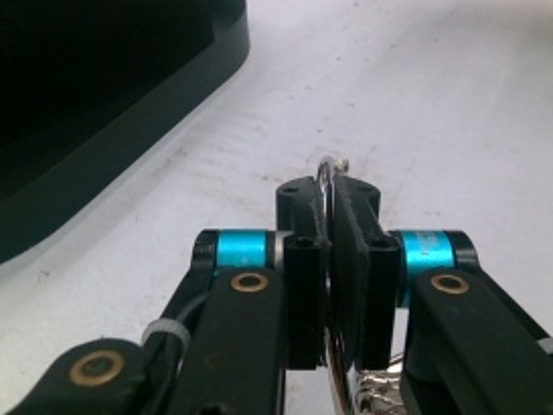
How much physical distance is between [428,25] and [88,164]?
26.5 centimetres

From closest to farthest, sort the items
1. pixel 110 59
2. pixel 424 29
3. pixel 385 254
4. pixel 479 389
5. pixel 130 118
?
pixel 479 389
pixel 385 254
pixel 130 118
pixel 110 59
pixel 424 29

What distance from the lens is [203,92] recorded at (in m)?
0.28

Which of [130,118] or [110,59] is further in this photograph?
[110,59]

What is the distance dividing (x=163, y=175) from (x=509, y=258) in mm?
174

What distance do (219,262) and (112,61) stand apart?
0.23 meters

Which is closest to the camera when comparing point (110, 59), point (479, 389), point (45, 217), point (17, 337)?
point (479, 389)

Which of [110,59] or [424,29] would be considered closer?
[110,59]

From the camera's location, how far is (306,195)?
103mm

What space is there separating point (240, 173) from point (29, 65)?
13.2 cm

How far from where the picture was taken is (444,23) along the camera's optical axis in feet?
1.09

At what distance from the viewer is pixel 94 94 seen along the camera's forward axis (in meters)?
0.28

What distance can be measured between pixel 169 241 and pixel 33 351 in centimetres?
6.9

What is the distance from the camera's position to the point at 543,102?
0.849ft

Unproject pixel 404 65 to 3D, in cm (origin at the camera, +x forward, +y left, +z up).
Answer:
(29.6, -8.7, 9.6)

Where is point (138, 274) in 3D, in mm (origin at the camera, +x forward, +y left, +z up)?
(194, 60, -29)

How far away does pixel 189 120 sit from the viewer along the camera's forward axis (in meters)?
0.27

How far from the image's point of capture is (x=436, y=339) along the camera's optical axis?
0.211 feet

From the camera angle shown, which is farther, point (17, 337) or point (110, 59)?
point (110, 59)

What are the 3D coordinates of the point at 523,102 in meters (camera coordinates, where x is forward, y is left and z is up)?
(0.260, -0.148, 0.063)

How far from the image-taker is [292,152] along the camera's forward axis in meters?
0.24

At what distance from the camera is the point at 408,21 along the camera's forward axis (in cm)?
33.9

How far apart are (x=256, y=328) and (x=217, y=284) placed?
1.3 cm
